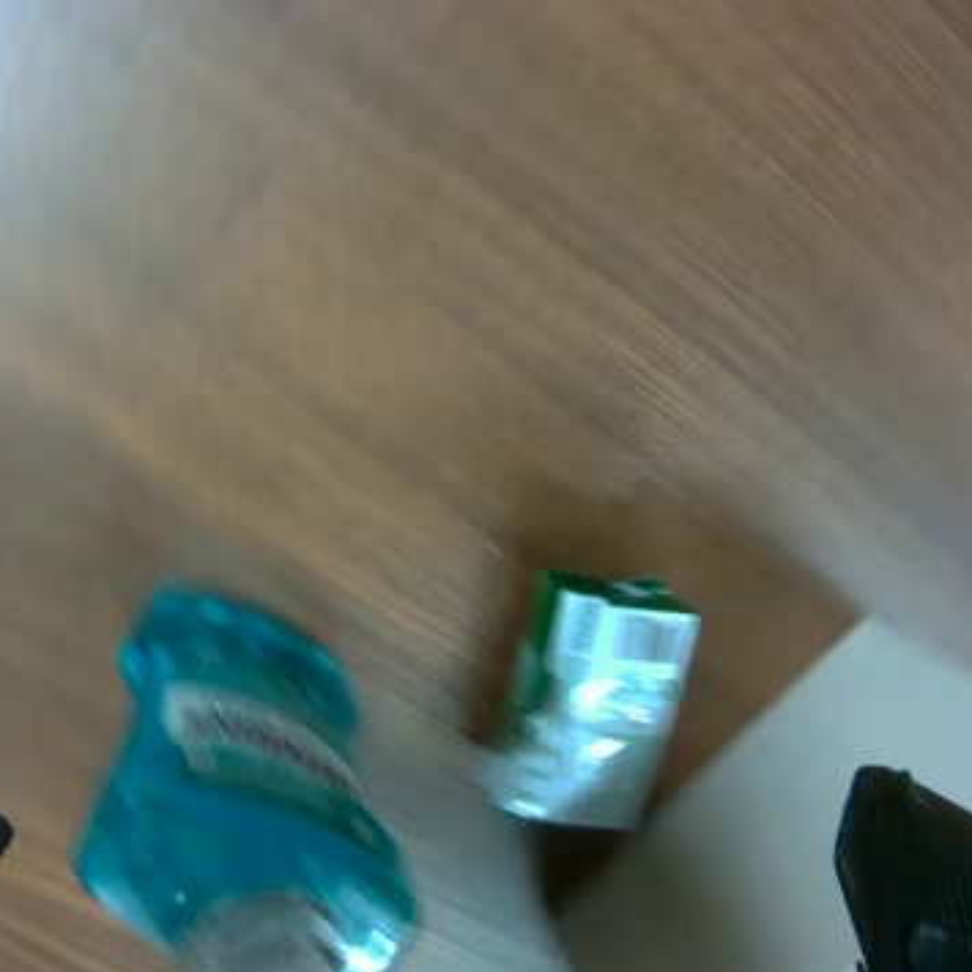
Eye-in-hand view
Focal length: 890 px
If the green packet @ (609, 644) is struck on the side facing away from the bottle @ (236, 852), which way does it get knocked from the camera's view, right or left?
left
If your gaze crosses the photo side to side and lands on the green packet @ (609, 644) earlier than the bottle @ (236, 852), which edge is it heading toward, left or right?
left
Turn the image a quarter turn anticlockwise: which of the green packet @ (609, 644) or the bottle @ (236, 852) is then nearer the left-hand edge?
the green packet
